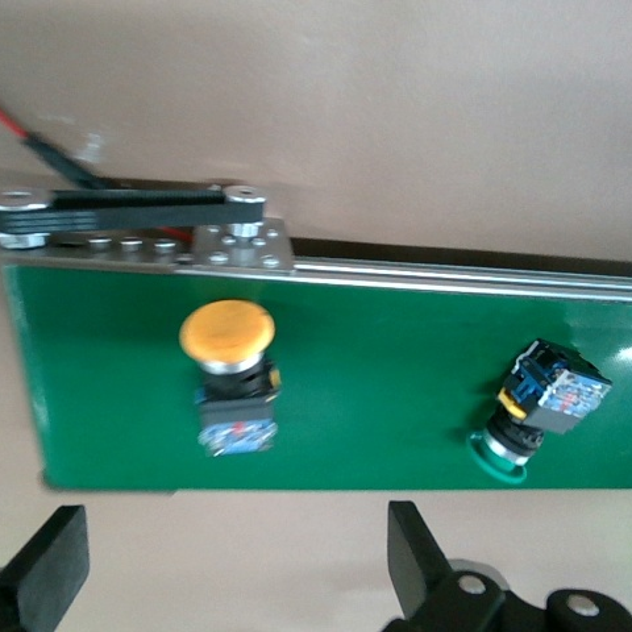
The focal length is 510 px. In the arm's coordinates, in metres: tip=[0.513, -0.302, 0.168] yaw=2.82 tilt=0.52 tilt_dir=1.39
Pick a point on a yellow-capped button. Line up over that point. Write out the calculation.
Yellow-capped button: pixel (232, 377)
Where the gripper would land: (233, 355)
Gap right in the image: about -0.002 m
Gap up in the image: about -0.017 m
Image right, in the arm's axes = (cos(yaw), sin(yaw)) = (cos(2.82), sin(2.82)) = (-0.949, 0.316)
Image up, in the arm's axes = (-sin(yaw), cos(yaw)) = (-0.316, -0.949)
Move = gap right * image right + gap up * image up = -0.002 * (-0.949, 0.316) + (-0.017) * (-0.316, -0.949) = (0.007, 0.016) m
Goal = tip + move = (0.513, -0.302) + (0.007, 0.016) = (0.520, -0.286) m
Length of the move = sqrt(0.007^2 + 0.016^2) = 0.017 m
Lined up already (within 0.02 m)? 0.017 < 0.02, so yes
